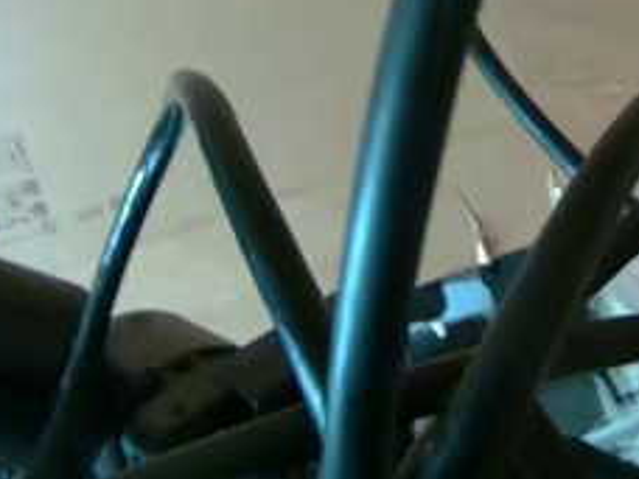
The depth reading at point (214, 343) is 25.1 cm.
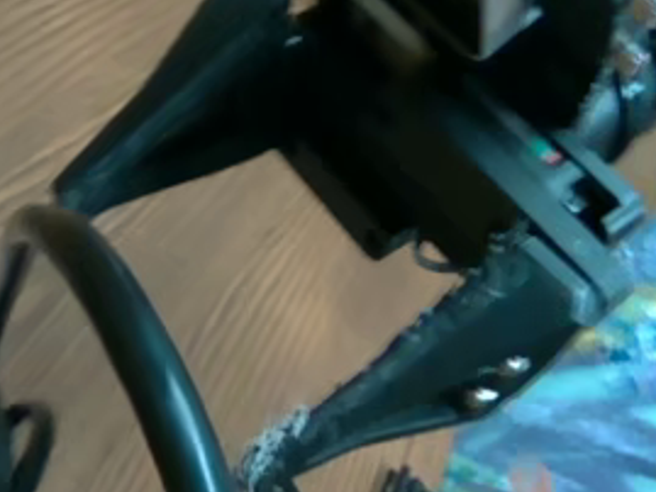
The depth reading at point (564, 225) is 17.7 cm.
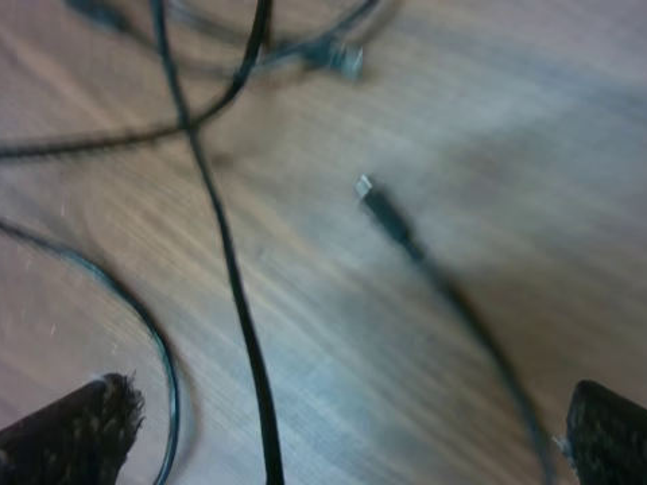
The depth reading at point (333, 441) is 20.8 cm.
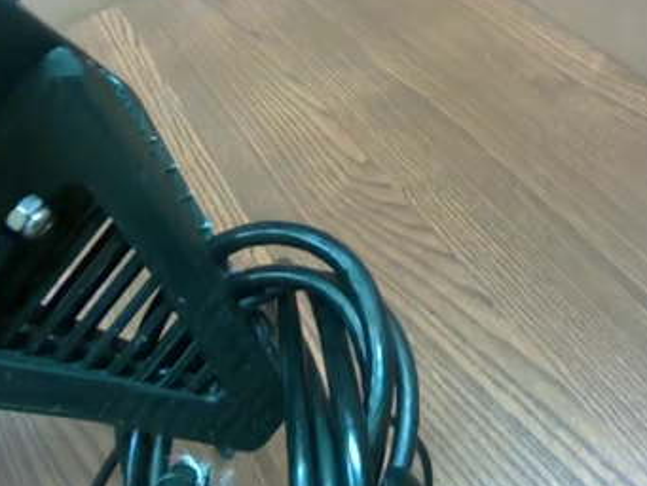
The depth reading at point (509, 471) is 37.3 cm.
